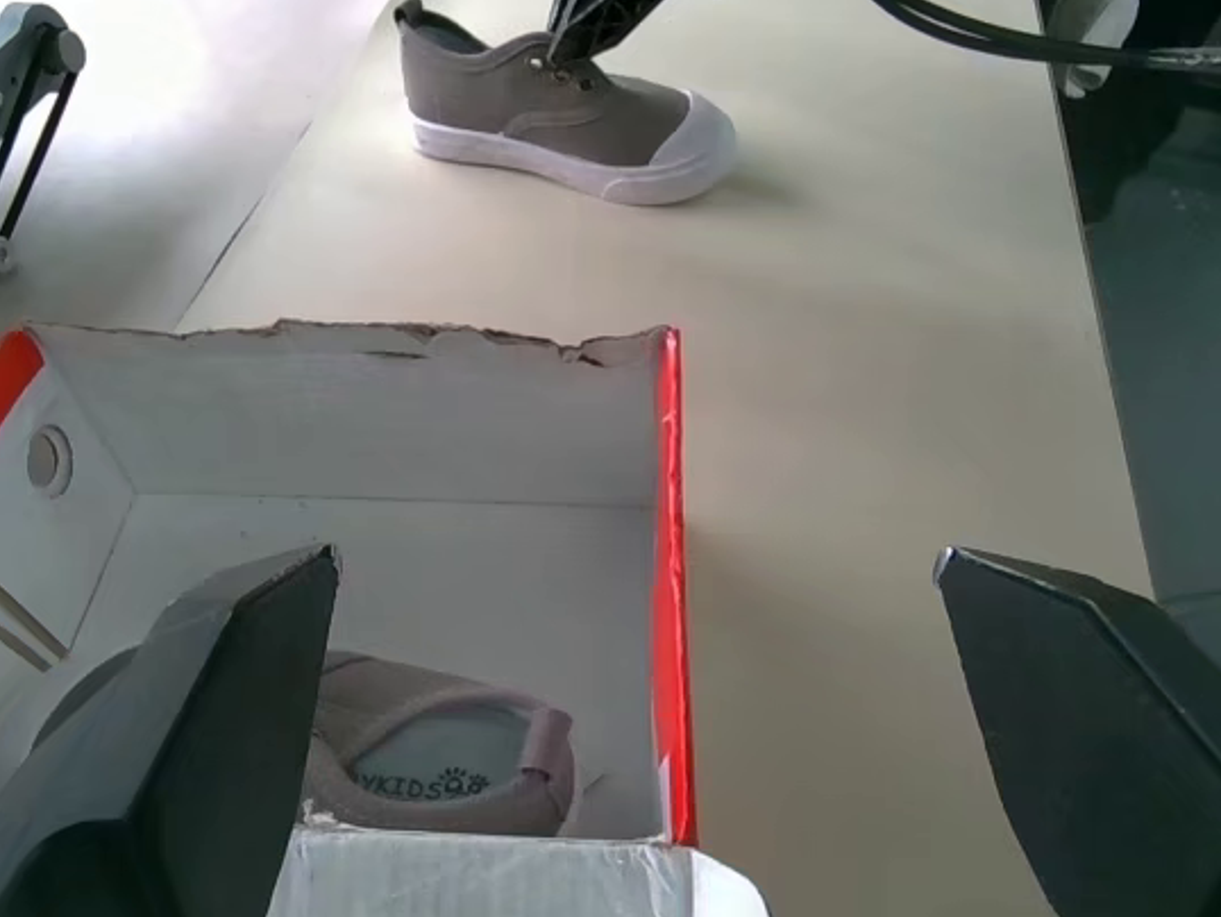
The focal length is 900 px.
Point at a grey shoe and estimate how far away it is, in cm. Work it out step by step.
Position in the image: (625, 139)
Edge pixels: (405, 71), (730, 163)
Size in pixels = √((730 − 405)² + (163 − 71)²) = 338 px
True size ≈ 15.4 cm
Distance from the camera = focal length × true size ÷ size in pixels = 900 × 15.4 ÷ 338 = 41.0 cm
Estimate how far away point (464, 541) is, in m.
0.300
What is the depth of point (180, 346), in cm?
25.9
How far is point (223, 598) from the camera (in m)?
0.082
